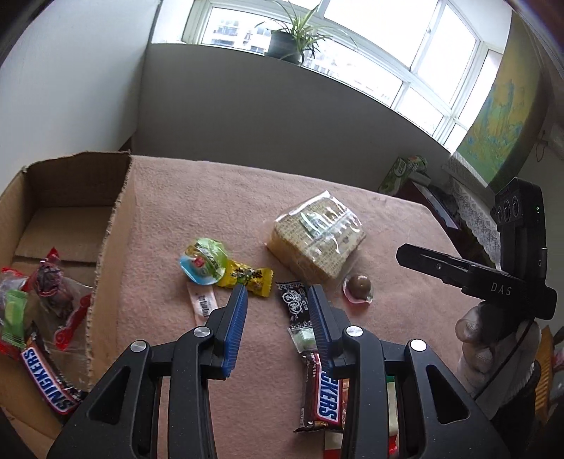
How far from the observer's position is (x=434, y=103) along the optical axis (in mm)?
1351

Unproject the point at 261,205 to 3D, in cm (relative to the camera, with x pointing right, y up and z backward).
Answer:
(-2.1, 3.7, -27.6)

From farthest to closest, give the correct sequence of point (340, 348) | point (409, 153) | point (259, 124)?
point (409, 153), point (259, 124), point (340, 348)

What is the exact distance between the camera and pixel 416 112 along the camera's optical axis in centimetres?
146.2

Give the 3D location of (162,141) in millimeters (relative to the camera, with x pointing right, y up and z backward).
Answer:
(-421, 338, -656)

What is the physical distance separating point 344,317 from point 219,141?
0.767 m

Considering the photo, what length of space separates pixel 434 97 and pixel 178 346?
232.7cm

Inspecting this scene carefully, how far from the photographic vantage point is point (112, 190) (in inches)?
7.00

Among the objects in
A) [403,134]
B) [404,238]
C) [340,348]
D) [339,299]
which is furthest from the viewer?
[403,134]

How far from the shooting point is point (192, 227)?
0.214m

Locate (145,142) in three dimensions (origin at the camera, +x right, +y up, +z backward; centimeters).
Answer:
(-49.0, 33.7, -63.8)

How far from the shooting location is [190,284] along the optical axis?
17.0 cm

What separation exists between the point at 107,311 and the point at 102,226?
117 millimetres

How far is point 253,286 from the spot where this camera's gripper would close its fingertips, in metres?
0.061

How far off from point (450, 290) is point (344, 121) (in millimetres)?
700

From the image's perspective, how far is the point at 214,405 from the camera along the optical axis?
4.30 inches

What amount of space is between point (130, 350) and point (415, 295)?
31.7cm

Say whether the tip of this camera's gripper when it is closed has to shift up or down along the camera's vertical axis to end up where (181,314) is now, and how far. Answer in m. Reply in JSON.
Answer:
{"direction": "down", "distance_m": 0.028}

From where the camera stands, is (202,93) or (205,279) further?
(202,93)

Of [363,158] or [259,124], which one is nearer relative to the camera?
[259,124]

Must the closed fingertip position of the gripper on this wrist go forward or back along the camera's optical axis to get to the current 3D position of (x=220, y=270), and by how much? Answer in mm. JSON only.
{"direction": "forward", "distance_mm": 53}

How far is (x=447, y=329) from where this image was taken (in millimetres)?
224

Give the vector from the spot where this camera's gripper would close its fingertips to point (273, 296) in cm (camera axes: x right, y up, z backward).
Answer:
(-0.4, -2.1, -6.1)

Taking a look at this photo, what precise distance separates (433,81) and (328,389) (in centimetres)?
228.1

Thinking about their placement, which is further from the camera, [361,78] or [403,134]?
[361,78]

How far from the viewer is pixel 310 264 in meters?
0.198

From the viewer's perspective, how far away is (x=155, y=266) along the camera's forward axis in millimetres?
169
